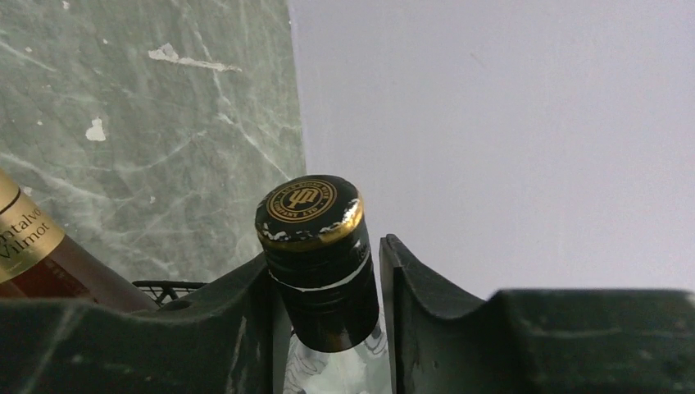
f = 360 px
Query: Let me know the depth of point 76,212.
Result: 18 centimeters
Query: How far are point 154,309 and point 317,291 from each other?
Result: 11 centimeters
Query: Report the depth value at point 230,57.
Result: 31 centimeters
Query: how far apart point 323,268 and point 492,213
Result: 39 centimeters
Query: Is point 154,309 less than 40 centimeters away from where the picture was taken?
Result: Yep
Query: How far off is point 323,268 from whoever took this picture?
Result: 9 centimeters
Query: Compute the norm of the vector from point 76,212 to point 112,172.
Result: 3 centimeters
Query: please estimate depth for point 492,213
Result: 43 centimeters
